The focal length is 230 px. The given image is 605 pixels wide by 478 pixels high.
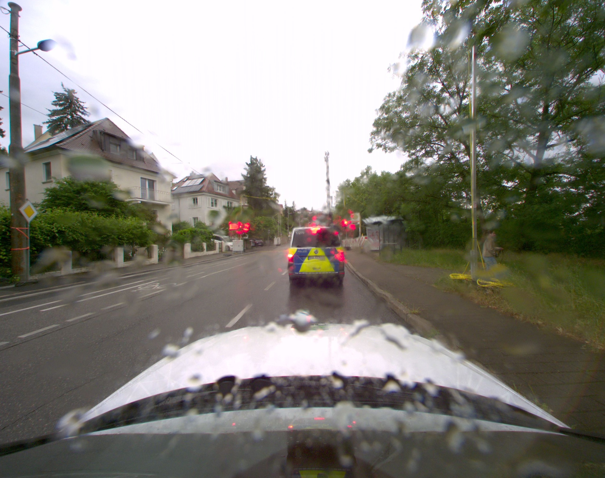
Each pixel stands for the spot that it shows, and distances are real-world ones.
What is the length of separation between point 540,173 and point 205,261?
19.8m

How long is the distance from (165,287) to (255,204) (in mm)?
46382

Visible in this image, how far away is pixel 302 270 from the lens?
7093 mm

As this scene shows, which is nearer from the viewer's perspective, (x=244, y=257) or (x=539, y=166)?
(x=539, y=166)

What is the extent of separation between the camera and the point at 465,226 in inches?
566

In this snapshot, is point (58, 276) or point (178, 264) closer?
point (58, 276)

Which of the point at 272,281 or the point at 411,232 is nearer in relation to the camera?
the point at 272,281

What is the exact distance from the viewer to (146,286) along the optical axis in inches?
292

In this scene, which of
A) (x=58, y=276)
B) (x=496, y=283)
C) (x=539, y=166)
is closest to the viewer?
(x=496, y=283)

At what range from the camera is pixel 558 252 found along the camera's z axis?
31.7 ft

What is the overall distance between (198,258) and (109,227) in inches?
296

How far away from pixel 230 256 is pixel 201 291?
13535 millimetres

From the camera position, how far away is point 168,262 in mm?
15490

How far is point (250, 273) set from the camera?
10.2 meters

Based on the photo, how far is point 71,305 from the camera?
534 cm

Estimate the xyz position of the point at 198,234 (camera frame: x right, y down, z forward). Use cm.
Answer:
(-949, -31, 1990)

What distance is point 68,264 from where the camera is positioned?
939 cm

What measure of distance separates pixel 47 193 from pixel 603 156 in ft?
88.0

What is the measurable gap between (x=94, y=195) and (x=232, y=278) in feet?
37.7

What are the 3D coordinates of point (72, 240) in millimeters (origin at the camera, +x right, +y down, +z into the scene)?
(-10027, 116, 9698)

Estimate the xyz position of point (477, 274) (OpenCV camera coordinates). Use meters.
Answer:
(4.00, 0.84, 5.31)

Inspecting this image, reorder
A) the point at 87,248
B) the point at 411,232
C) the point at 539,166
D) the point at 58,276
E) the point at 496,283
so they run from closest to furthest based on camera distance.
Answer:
the point at 496,283 → the point at 58,276 → the point at 87,248 → the point at 539,166 → the point at 411,232

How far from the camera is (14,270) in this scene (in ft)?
25.4
